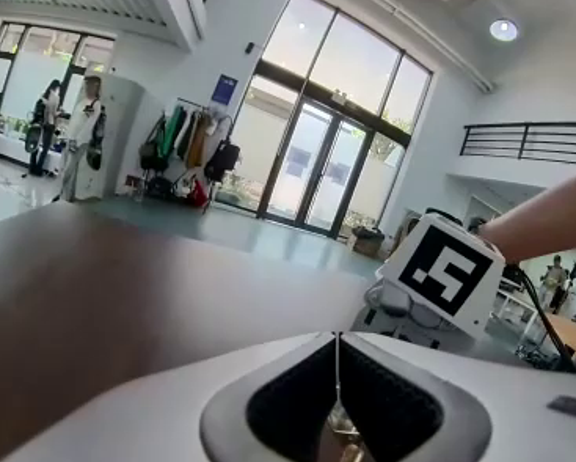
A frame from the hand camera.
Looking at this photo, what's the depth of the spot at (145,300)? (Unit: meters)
0.372
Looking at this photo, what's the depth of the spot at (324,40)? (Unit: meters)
3.820
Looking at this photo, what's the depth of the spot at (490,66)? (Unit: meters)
3.789
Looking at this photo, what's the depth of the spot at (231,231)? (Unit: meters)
3.413
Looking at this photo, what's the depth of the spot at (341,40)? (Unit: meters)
3.876
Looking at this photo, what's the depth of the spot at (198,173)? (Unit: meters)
3.747
